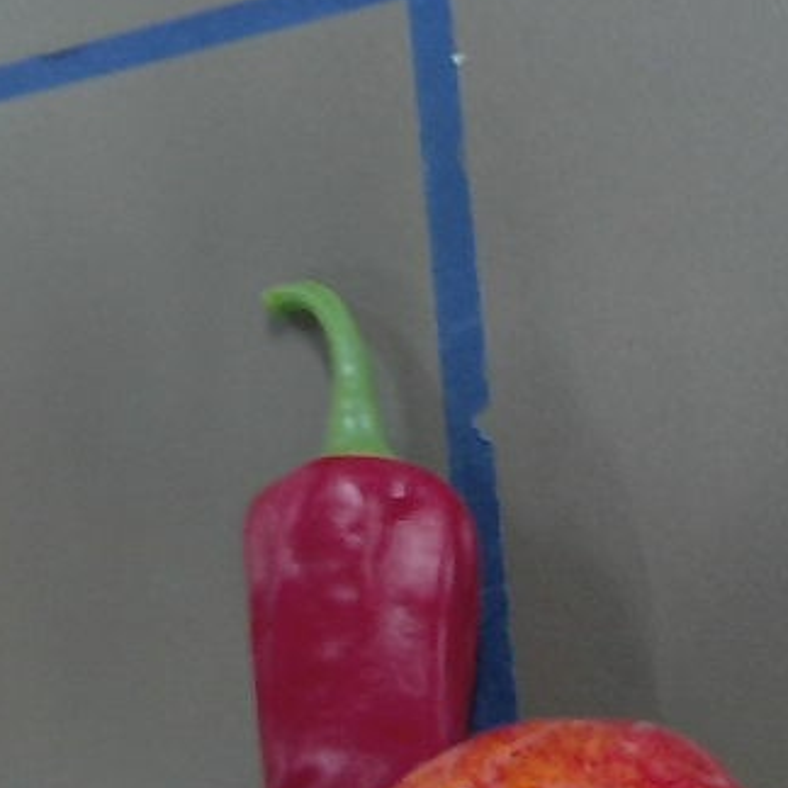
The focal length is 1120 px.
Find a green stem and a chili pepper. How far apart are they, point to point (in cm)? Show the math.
Green stem: at (356, 434), depth ~ 21.4 cm
Chili pepper: at (361, 543), depth ~ 19.4 cm
Difference across the image ~ 1.8 cm
Depth difference = 21.4 - 19.4 = 2.0 cm
Distance = sqrt(difference across the image**2 + depth difference**2) = sqrt(1.8**2 + 2.0**2) = 2.7 cm
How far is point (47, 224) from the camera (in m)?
0.27
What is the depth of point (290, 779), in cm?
18.1
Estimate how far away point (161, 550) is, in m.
0.24
